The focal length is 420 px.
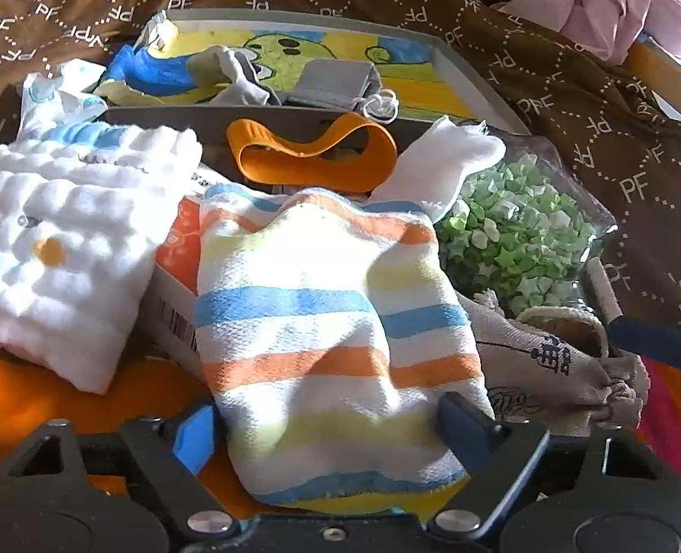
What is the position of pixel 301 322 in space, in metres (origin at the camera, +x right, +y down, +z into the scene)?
(-0.013, 0.016, 0.142)

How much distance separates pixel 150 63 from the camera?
1.128 feet

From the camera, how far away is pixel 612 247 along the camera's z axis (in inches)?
12.05

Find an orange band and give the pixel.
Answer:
[310,155]

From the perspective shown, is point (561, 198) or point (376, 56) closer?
point (561, 198)

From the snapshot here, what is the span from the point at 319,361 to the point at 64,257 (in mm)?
105

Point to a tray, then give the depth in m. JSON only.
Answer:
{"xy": [472, 73], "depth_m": 0.428}

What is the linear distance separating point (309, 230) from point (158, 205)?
60 millimetres

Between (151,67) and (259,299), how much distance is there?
336 millimetres

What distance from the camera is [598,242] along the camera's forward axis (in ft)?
0.81

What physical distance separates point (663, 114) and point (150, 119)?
0.55 meters

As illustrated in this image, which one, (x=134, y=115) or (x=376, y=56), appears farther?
(x=376, y=56)

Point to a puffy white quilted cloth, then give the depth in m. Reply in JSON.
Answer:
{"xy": [59, 248], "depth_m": 0.135}

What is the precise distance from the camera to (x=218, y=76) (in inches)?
12.73

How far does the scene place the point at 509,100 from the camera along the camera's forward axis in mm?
409

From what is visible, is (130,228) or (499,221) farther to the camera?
(499,221)

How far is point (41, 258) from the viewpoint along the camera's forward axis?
0.13m

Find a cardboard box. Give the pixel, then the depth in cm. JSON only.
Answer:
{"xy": [175, 276], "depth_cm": 15.1}

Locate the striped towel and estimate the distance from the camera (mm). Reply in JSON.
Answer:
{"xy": [330, 338], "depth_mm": 149}

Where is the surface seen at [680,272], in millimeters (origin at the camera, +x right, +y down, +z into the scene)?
(305, -8, 288)

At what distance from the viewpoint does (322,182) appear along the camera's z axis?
0.25 meters

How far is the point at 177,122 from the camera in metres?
0.26
